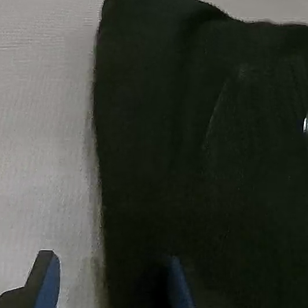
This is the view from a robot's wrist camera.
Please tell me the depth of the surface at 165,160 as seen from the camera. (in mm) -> 131 millimetres
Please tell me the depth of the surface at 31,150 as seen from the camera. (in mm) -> 162 millimetres
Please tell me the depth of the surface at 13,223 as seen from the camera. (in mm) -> 141 millimetres
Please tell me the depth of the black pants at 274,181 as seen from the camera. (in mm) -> 133 millimetres
